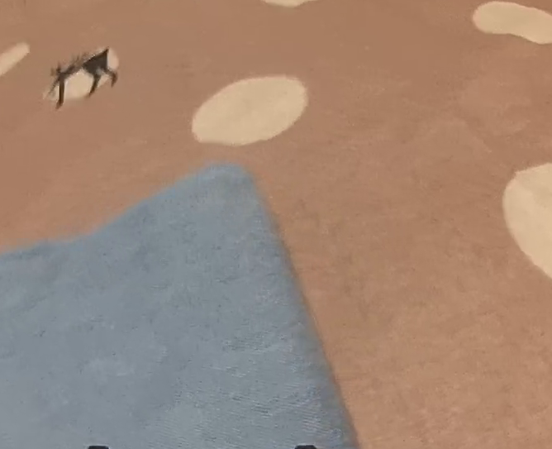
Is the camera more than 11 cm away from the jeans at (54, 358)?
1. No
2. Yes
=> 2. Yes
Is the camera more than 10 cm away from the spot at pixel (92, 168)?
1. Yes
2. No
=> 1. Yes
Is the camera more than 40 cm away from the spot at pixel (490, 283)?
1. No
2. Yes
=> 1. No
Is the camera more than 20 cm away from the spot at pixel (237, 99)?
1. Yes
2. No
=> 1. Yes
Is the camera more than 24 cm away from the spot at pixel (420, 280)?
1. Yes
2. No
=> 2. No
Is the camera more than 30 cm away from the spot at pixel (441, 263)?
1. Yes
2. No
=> 2. No
